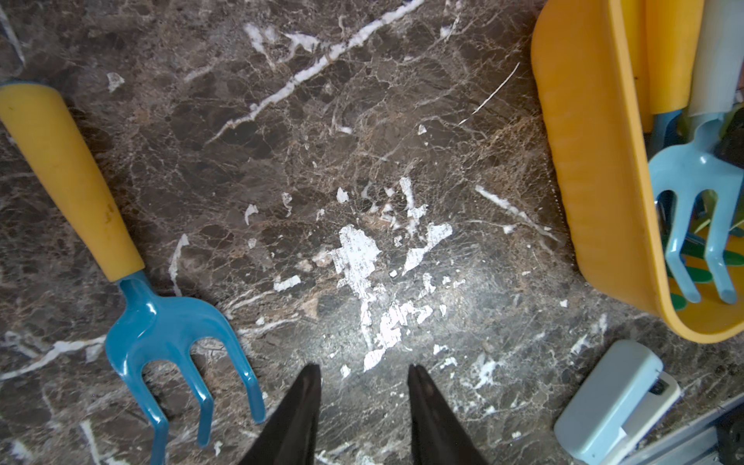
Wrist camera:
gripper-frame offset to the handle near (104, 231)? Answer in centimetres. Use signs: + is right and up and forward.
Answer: [-14.3, 2.3, 6.6]
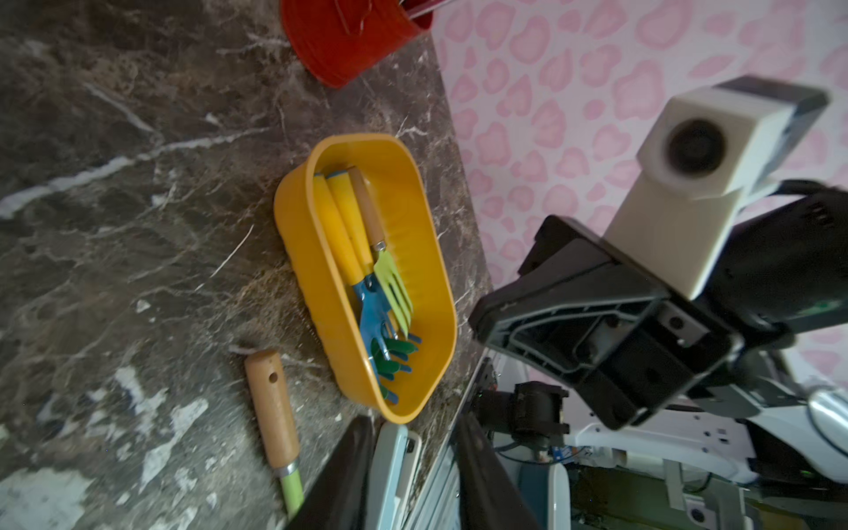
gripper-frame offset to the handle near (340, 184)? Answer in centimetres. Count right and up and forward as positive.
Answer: [-7.1, 2.2, 22.6]
